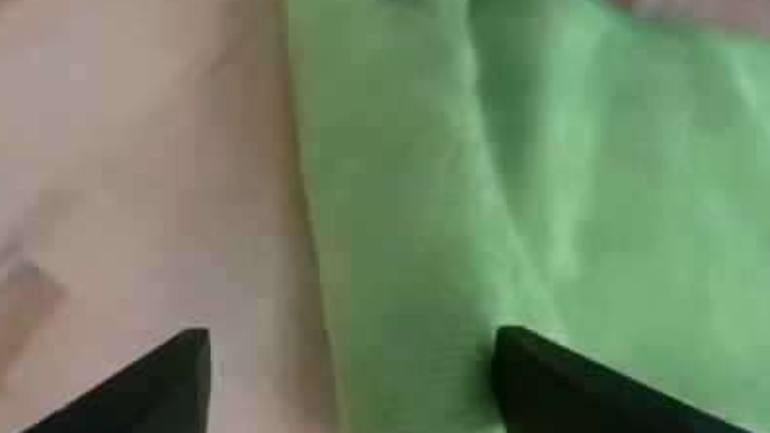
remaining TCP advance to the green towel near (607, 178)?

8.3 cm.

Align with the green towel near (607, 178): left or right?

Right.

